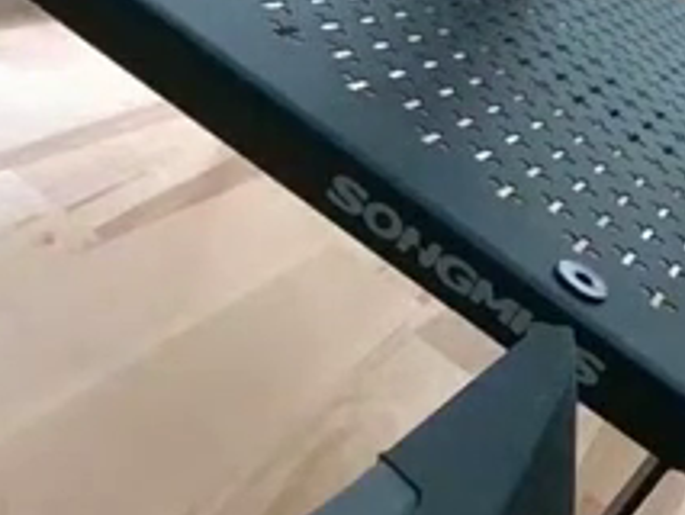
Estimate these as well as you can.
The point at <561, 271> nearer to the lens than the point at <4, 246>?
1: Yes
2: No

1: Yes

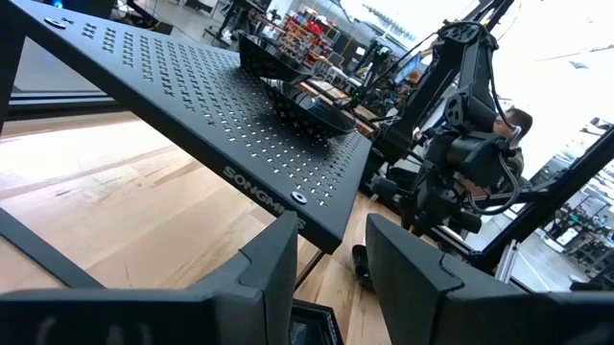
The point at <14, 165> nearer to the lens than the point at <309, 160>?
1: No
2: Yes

1: No

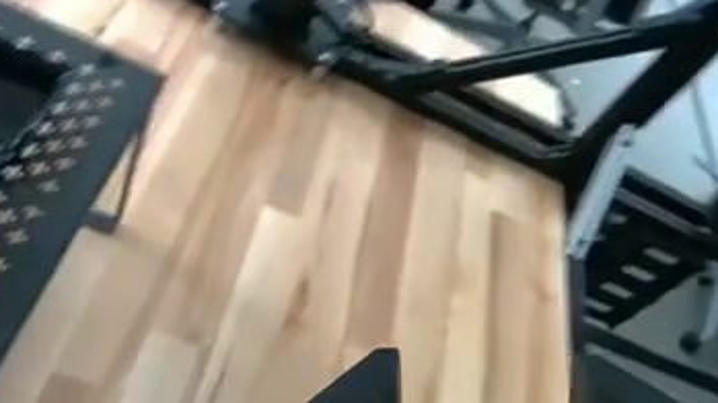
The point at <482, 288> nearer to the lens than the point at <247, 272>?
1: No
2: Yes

1: No

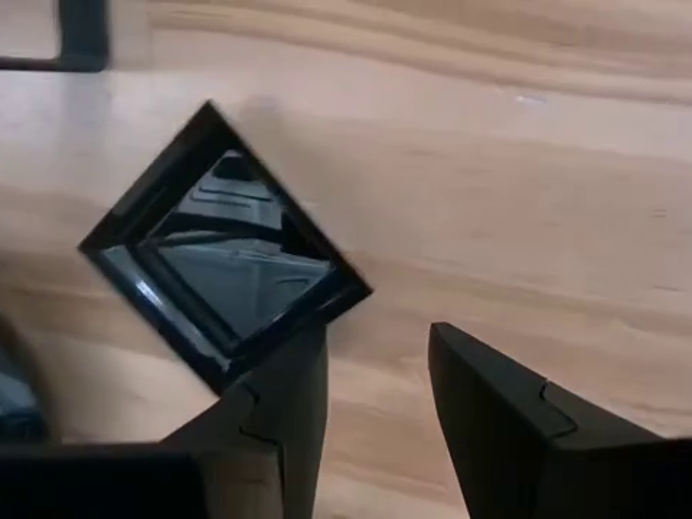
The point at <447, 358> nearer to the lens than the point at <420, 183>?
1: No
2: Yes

2: Yes

